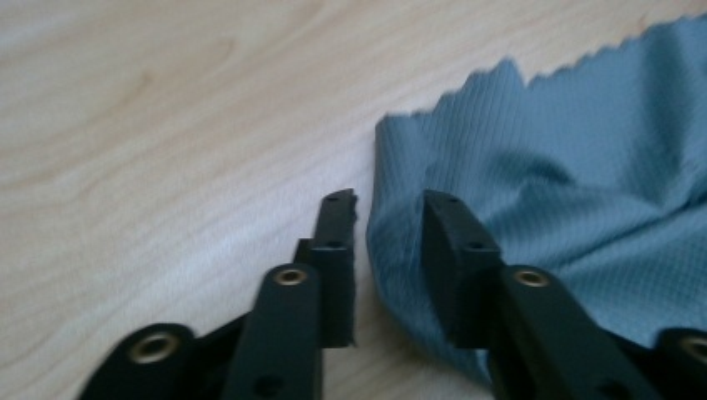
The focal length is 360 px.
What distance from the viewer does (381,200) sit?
13.0 cm

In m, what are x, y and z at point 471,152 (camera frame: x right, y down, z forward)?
(0.048, -0.020, 0.147)

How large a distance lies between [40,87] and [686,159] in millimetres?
278

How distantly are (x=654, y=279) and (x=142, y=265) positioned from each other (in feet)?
0.58

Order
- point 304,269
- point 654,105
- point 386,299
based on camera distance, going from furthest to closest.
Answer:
point 654,105 → point 386,299 → point 304,269

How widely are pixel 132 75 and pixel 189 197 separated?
0.244 ft

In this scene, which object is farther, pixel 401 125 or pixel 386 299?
pixel 401 125

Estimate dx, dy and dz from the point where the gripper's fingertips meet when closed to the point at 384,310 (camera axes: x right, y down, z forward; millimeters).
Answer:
(0, 27, 1)

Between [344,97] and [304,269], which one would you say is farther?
[344,97]

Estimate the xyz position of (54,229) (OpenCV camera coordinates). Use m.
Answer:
(-0.119, 0.011, 0.142)

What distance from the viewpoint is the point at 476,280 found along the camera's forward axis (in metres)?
0.07

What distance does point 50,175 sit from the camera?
151 mm

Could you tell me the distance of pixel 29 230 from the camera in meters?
0.14

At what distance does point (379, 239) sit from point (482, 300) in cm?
4.9

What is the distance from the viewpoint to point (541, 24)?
0.18m

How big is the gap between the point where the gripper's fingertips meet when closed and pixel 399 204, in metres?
0.02

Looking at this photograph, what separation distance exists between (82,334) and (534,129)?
19.3cm

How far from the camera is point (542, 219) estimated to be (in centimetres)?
12.9

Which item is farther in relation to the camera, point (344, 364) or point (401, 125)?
point (401, 125)

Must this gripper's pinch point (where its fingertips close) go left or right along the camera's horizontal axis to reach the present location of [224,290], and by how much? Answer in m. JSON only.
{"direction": "left", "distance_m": 0.057}

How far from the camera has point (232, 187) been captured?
0.487 ft

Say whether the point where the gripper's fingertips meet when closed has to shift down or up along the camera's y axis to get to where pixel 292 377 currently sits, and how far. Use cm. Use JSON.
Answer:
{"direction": "down", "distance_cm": 1.7}

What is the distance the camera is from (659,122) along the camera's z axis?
6.07 inches

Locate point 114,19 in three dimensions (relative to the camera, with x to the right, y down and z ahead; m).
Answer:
(-0.124, -0.094, 0.186)

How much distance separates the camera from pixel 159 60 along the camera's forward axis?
0.17m

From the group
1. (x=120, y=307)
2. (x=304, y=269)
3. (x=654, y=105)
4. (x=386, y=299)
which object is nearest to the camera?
(x=304, y=269)
